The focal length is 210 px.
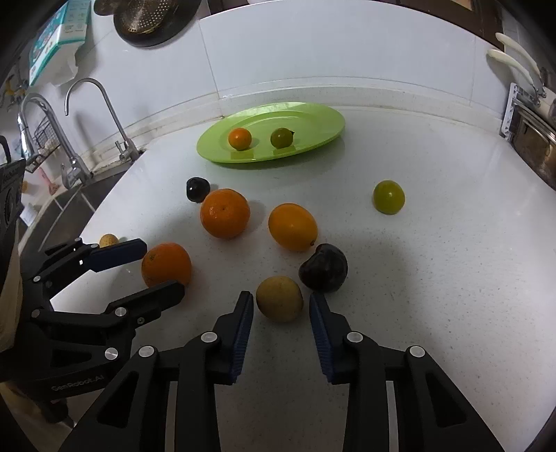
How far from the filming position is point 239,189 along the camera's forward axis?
21.9 centimetres

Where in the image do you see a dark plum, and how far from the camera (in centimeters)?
[323, 267], 12.2 centimeters

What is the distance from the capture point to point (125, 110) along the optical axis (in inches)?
14.85

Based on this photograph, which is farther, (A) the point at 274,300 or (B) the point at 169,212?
(B) the point at 169,212

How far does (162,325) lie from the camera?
13.5cm

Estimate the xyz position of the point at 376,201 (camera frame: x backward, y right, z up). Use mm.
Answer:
(-167, 82, 32)

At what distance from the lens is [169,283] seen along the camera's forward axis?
0.118 m

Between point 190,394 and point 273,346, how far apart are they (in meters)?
0.078

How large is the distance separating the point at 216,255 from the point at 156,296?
6.7cm

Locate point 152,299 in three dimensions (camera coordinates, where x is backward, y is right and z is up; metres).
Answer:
(-0.105, -0.075, -0.035)

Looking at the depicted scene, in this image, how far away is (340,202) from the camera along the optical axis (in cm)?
18.6

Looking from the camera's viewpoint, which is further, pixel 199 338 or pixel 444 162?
pixel 444 162

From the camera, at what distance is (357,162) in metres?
0.222

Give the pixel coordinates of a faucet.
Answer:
[112,111]

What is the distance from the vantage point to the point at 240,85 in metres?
0.354

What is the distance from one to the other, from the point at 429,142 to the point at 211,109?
0.423 meters

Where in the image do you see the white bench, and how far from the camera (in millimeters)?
(434, 278), 125 millimeters

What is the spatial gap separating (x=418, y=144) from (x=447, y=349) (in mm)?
270

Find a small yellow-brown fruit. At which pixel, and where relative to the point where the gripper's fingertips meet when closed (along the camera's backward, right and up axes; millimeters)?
(279, 298), offset (16, -2, 4)

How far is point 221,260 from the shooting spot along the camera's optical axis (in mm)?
165

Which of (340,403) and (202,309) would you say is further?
(202,309)
